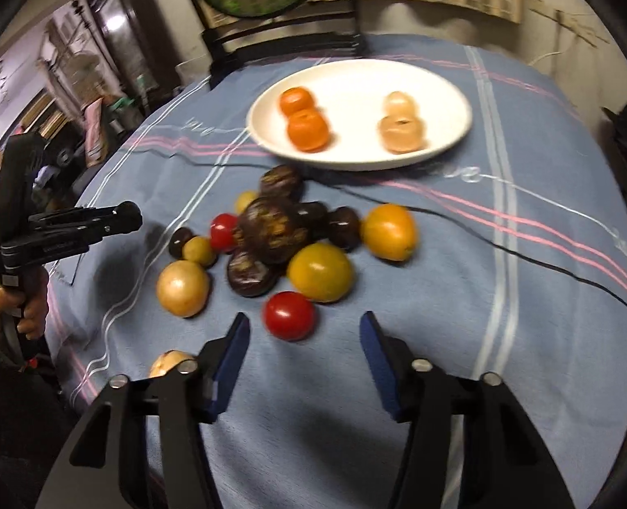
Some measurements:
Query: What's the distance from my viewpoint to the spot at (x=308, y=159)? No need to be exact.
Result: I'd say 0.20 meters.
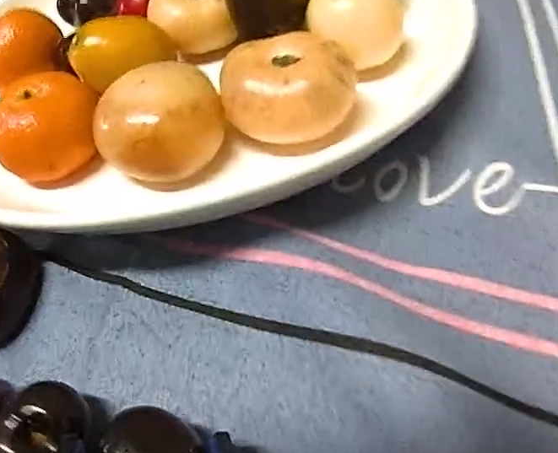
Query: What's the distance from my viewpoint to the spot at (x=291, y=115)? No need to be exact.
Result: I'd say 0.16 meters.
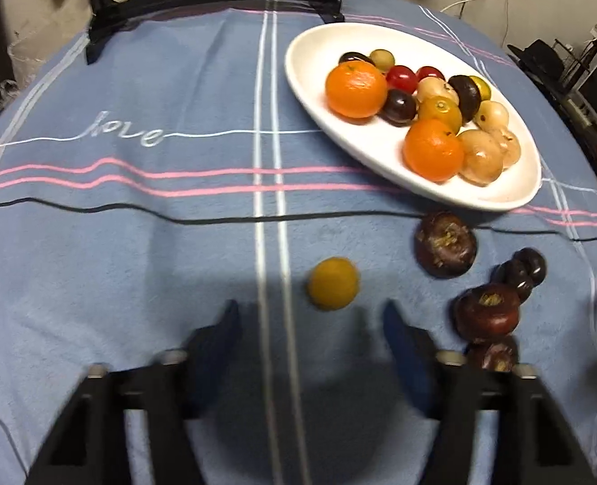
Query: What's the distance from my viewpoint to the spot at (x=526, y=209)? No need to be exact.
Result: I'd say 0.18 meters.
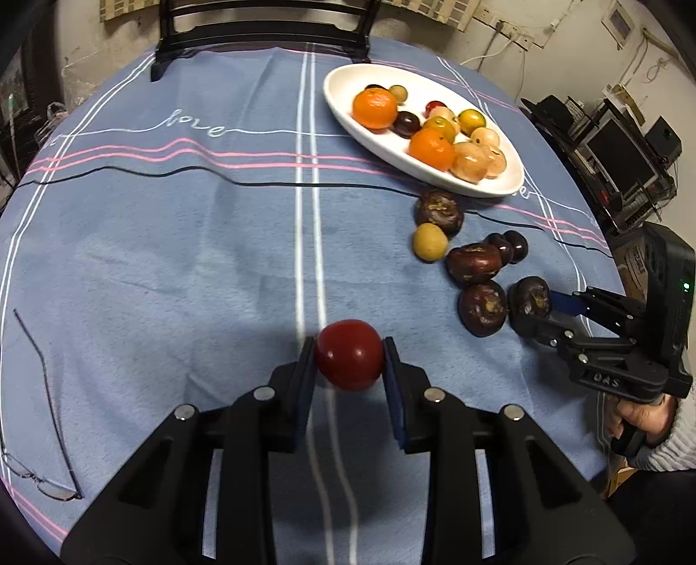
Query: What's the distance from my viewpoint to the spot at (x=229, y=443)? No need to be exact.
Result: I'd say 0.05 meters.
